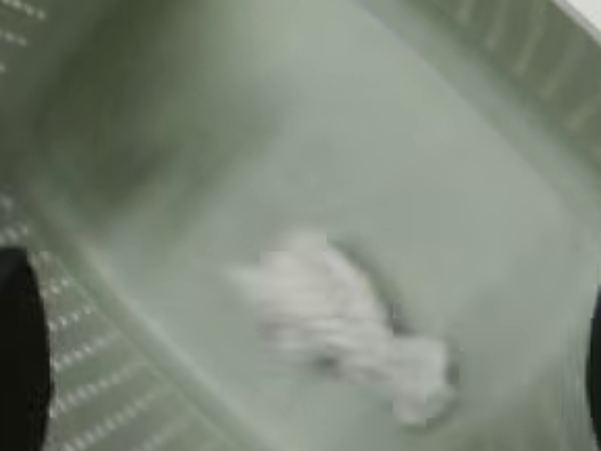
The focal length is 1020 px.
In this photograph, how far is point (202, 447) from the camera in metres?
0.325

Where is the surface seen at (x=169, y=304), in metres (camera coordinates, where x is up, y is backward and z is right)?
(-0.026, -0.344, -0.043)

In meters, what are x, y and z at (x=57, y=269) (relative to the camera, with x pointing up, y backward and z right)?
(-0.014, -0.346, -0.081)

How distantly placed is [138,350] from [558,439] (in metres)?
0.135

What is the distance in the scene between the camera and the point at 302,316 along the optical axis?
0.322 meters

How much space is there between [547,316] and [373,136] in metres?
0.077

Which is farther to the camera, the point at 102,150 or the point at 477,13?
the point at 102,150

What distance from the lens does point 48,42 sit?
0.347m

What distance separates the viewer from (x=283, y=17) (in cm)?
33.2

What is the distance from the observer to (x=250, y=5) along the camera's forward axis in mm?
335

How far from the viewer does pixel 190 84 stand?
0.341 meters

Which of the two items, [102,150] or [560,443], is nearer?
[560,443]

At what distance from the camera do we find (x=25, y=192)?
0.355m

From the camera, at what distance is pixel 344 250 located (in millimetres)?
325

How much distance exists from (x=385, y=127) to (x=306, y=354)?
0.075 meters

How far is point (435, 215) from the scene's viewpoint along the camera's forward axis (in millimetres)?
316

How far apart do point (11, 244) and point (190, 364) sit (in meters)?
0.071

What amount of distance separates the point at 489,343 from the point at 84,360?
12.5 cm

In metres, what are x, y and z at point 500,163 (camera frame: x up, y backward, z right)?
(0.019, -0.311, 0.061)

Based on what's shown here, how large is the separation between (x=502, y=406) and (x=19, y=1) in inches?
7.70
